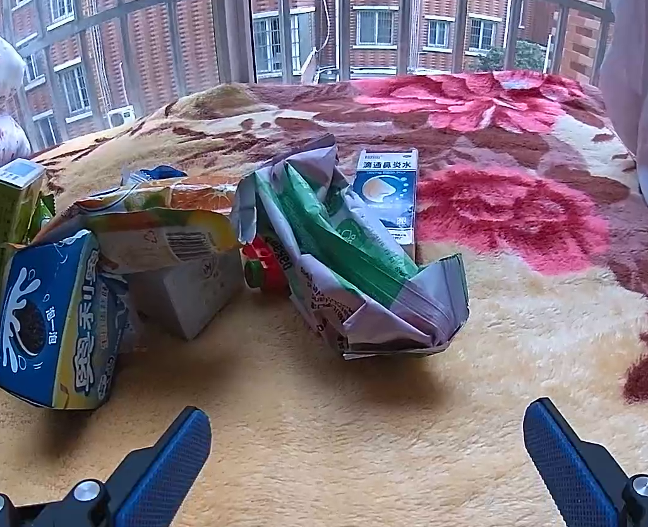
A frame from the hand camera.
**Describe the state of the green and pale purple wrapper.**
Crumpled

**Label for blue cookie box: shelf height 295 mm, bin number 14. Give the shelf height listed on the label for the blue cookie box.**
The shelf height listed is 295 mm.

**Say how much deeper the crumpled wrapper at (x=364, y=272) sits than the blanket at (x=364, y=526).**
around 59 millimeters

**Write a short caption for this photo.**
Packages piled on a floral blanket

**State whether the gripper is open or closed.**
Open

